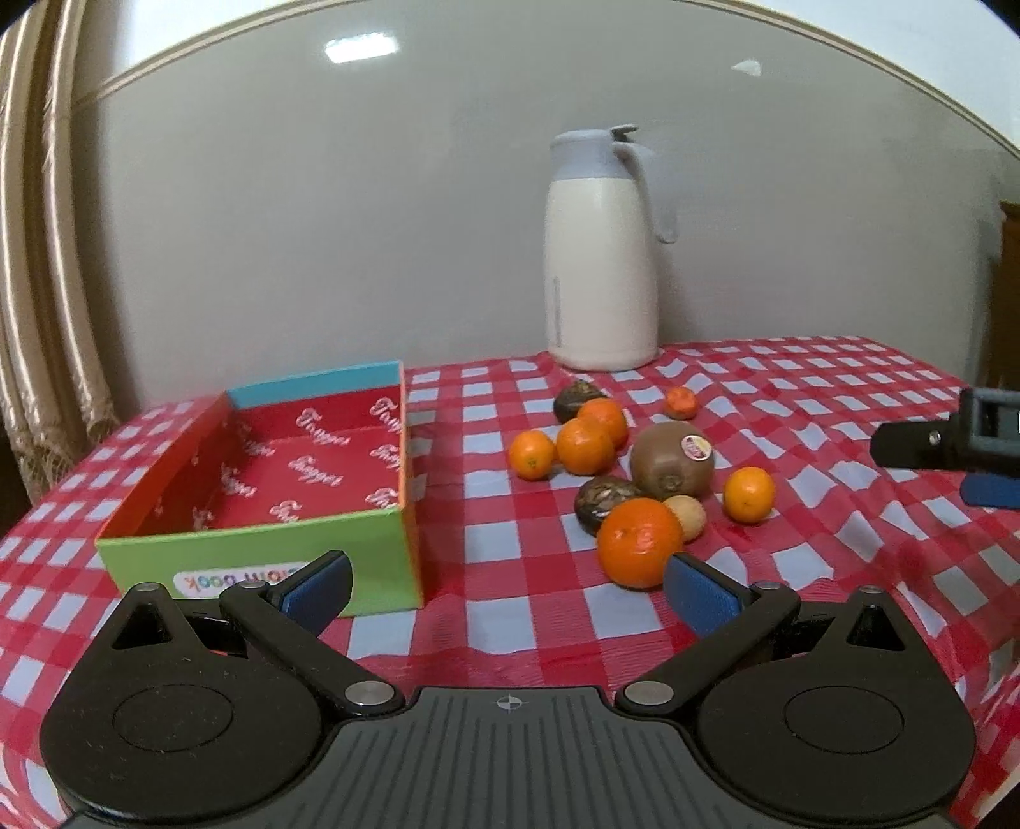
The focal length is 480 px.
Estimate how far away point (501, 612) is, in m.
0.204
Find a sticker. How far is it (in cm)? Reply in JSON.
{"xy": [695, 447], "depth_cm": 25.2}
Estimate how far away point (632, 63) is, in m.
0.455
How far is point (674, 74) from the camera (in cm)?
46.1
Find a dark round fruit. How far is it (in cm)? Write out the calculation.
Pixel: (600, 493)
Opposite edges: (578, 519), (624, 479)
Apparent size = √((624 − 578)² + (519 − 479)²) = 61 px
Real size ≈ 3.2 cm
Depth = focal length × real size / apparent size = 480 × 3.2 / 61 = 25.2 cm
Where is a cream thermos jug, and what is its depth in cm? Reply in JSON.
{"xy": [611, 203], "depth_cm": 41.5}
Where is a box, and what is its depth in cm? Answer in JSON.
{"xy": [281, 473], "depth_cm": 33.0}
